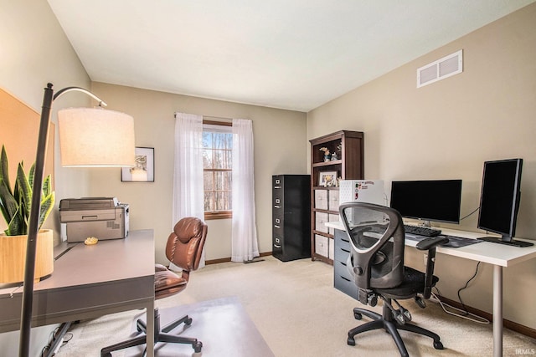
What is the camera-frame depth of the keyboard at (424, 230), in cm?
218.9
